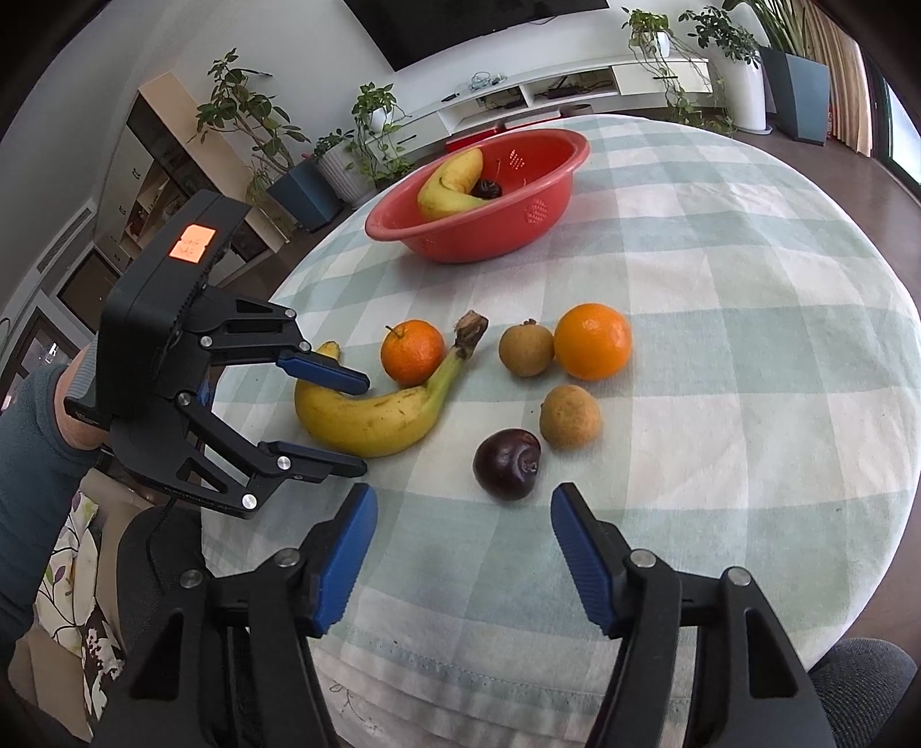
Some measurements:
Distance to the camera of the dark plum at (x=507, y=464), compared with the red colander at (x=490, y=242): closer.
Toward the red colander at (x=490, y=242), the dark plum at (x=507, y=464) must move in the image in this vertical direction: up.
